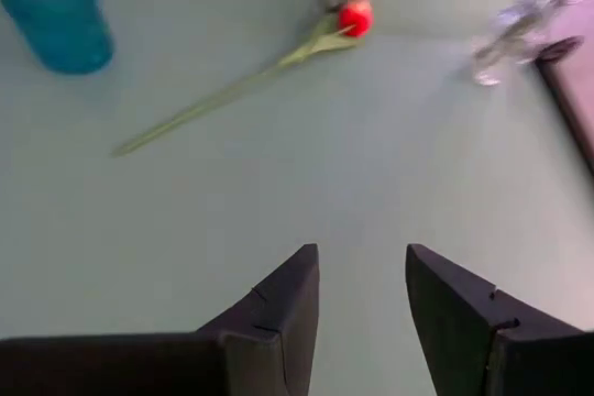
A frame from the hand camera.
Prompt: lateral/vertical alignment correction for the blue vase
In inches, please. Round it.
Response: 9 inches left, 3 inches up

Prompt: Checking: how far is the blue vase from my camera right now, in inches? Round it.
Response: 11 inches

